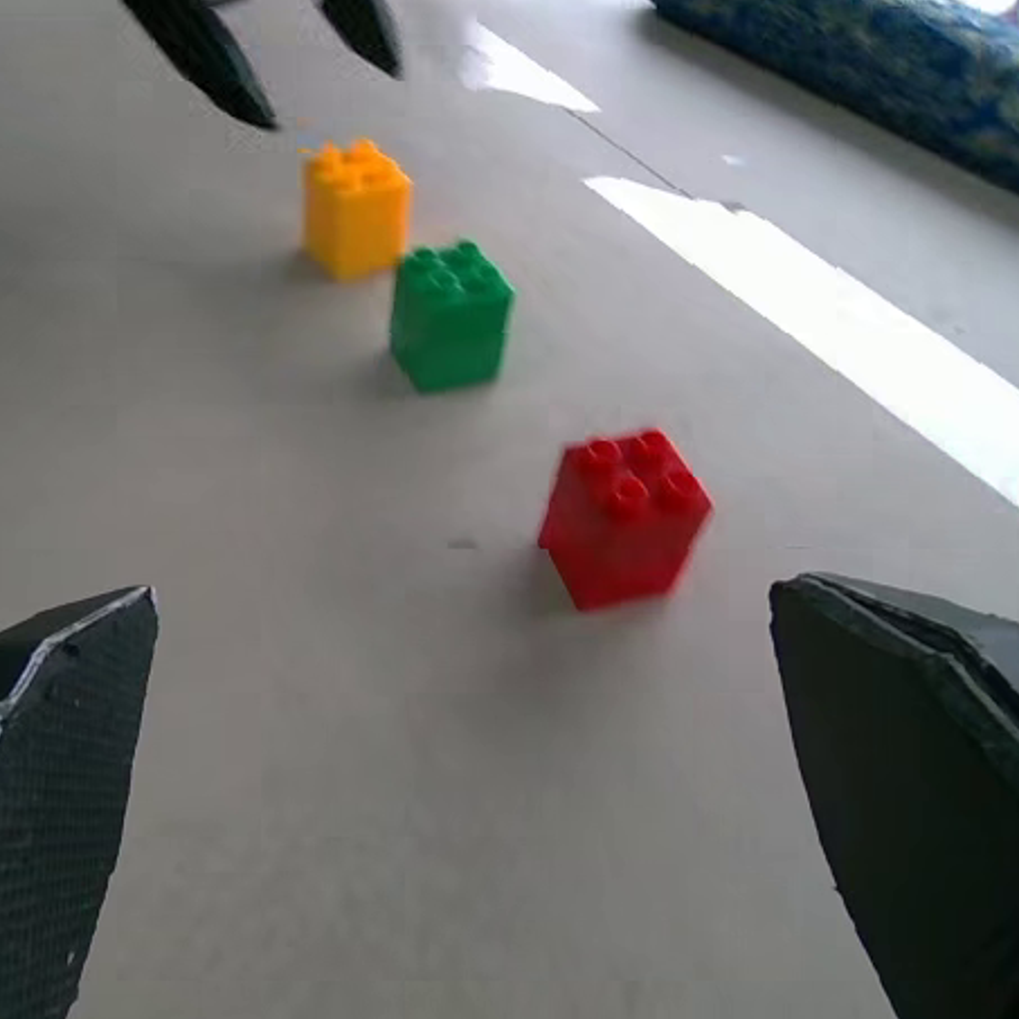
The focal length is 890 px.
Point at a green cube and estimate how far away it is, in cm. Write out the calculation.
Location: (453, 298)
Endpoints: (444, 388), (458, 245)
Size in the image = sqrt((458 - 444)**2 + (388 - 245)**2) = 144 px
True size ~ 4.4 cm
Depth = focal length * true size / size in the image = 890 * 4.4 / 144 = 27.2 cm
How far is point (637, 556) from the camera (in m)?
0.217
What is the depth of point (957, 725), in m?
0.066
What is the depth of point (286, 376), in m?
0.285
